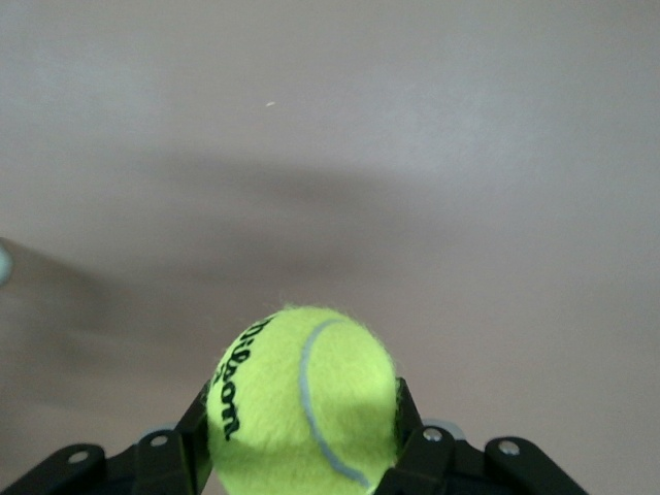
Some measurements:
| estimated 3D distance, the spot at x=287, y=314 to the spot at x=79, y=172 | 451mm. |
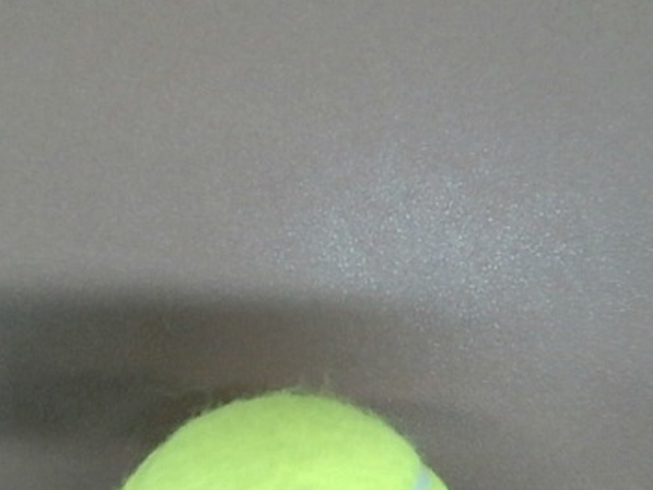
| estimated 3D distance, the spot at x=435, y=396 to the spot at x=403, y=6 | 90mm. |
